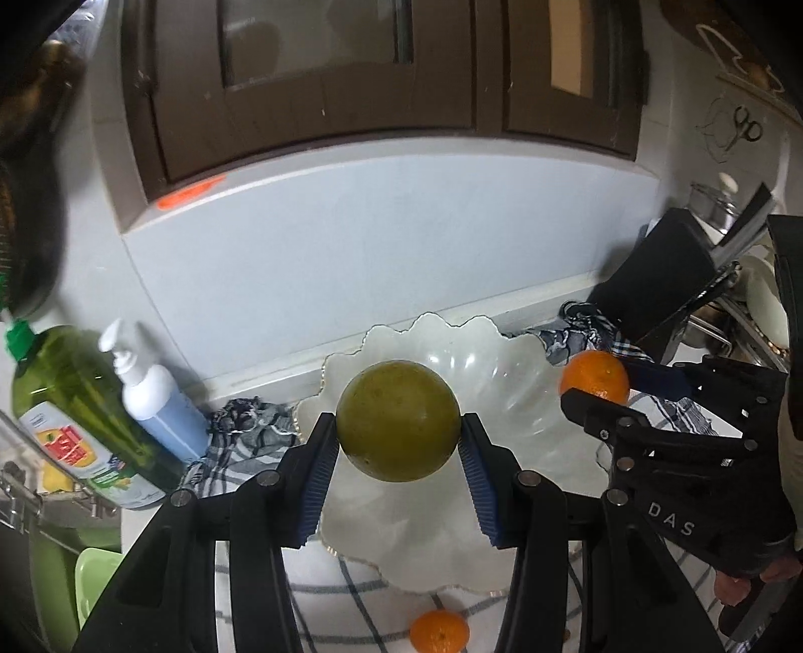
Operator: Turn this photo 90° to the right: does the yellow-green fruit @ (397, 411) end up above or below the black knife block @ (651, 300)?
Robot: above
Operator: If the photo is flipped horizontally, on which side of the yellow-green fruit @ (397, 411) would the black knife block @ (651, 300) appear: right or left?
Robot: left
Operator: Rebuilding this photo as paper cutout layers, should the yellow-green fruit @ (397, 411) be placed in front of the black knife block @ (651, 300)?
Robot: yes
